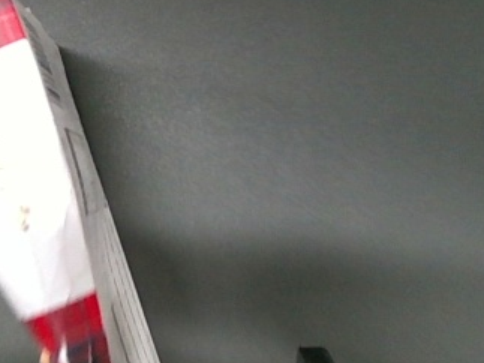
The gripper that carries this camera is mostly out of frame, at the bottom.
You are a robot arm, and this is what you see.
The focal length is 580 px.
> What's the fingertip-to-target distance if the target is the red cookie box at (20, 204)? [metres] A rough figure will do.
~0.05 m
